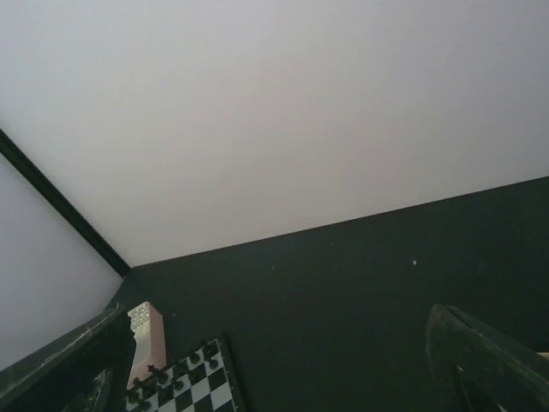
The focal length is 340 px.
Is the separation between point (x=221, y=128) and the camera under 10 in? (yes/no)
No
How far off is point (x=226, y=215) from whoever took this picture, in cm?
The depth is 85.3 cm.
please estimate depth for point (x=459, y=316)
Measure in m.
0.080 m from the camera.
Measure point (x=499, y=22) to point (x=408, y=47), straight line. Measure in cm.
Looks like 12.5 cm.
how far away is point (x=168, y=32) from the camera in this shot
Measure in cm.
Depth: 59.8 cm.
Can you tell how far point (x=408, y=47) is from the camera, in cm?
Roughly 54.4 cm from the viewpoint.
